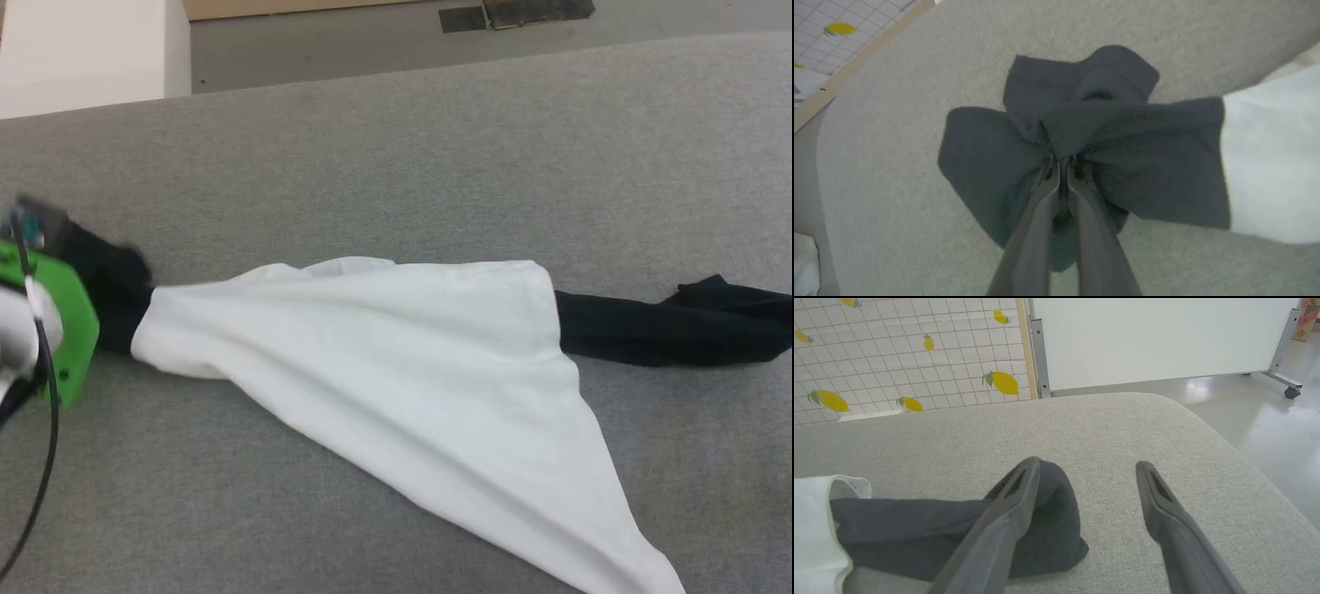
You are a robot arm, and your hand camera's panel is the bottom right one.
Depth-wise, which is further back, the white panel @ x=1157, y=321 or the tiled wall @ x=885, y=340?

the white panel

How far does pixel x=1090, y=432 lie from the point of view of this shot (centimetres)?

31.9 centimetres

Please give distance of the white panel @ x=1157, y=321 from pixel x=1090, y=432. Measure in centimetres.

94.5 centimetres

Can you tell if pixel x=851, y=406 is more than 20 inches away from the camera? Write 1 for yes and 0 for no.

1

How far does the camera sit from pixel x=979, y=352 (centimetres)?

83.0 centimetres

